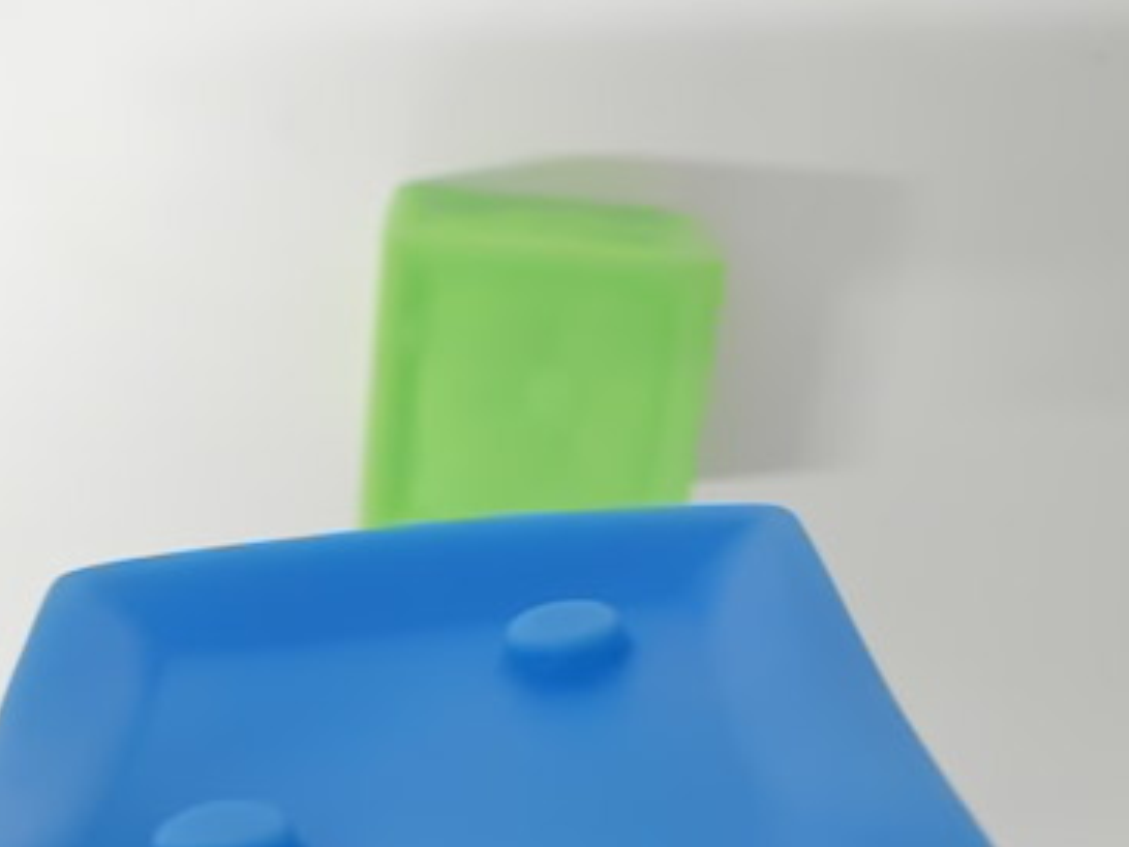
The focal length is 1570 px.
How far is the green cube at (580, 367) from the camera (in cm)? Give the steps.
Actual span ≈ 5.3 cm
Edge pixels: (376, 350), (709, 378)
Span in pixels = √((709 - 376)² + (378 - 350)²) = 334 px
Distance = focal length × actual span / span in pixels = 1570 × 5.3 / 334 = 24.9 cm
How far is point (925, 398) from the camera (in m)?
0.30
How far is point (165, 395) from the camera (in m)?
0.30
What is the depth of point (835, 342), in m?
0.30
